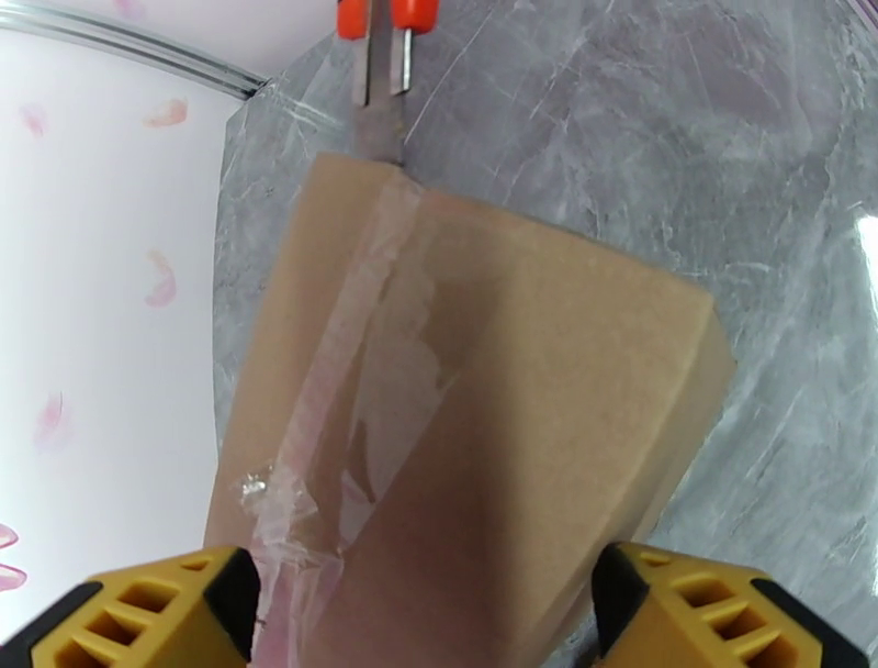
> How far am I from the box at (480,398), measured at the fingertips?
4 cm
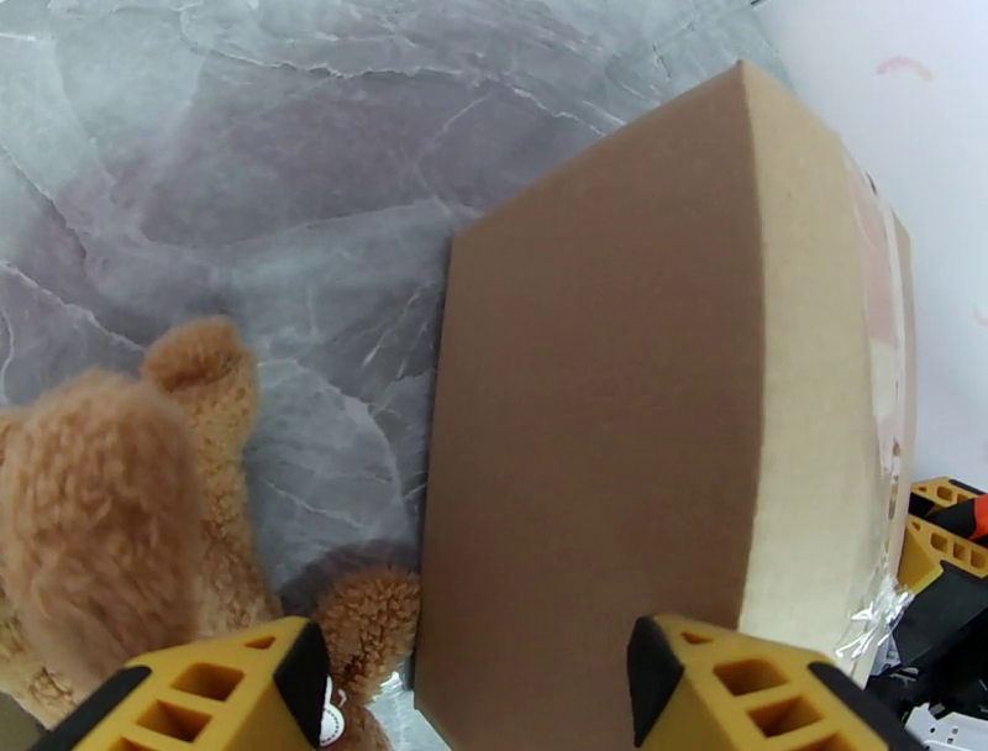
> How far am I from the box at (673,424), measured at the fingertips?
6 cm
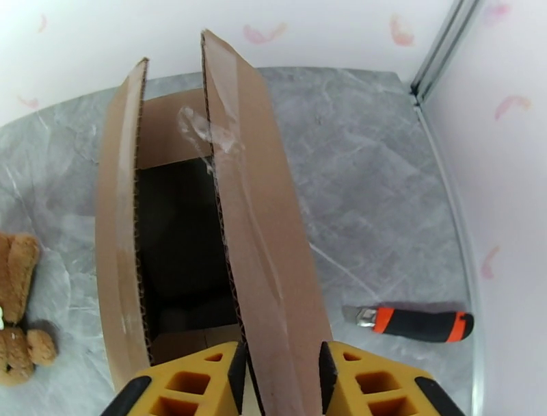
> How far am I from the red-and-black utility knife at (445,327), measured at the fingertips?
29 cm
